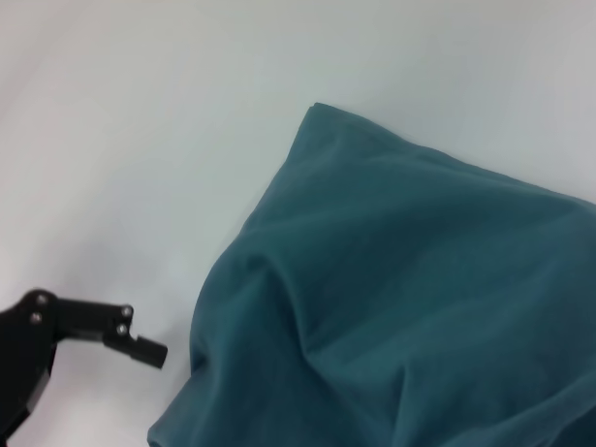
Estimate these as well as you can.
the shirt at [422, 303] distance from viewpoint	31.2 cm
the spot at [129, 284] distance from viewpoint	41.1 cm
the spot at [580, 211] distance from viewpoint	30.7 cm
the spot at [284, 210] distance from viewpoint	35.8 cm
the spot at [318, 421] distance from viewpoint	30.5 cm
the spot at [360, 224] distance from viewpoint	33.2 cm
